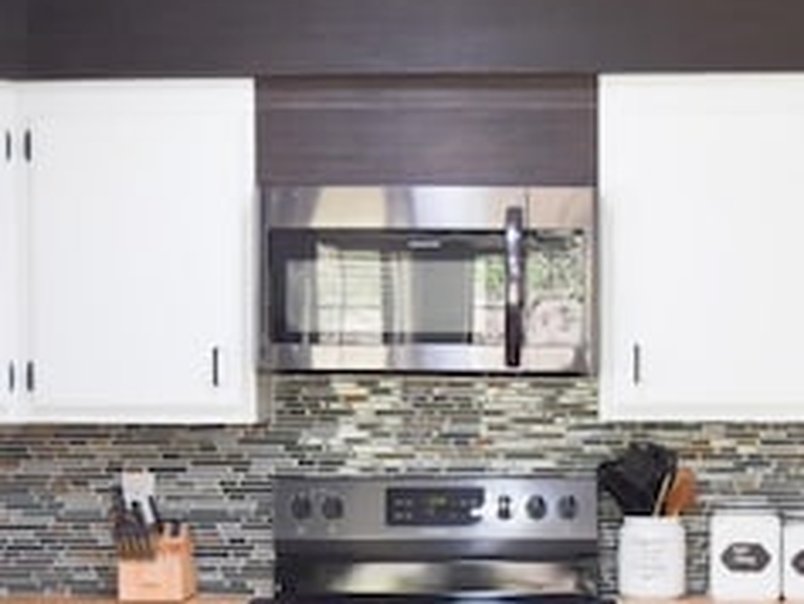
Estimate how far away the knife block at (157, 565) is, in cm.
410.2
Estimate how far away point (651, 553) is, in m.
4.082
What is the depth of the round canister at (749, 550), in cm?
405.9
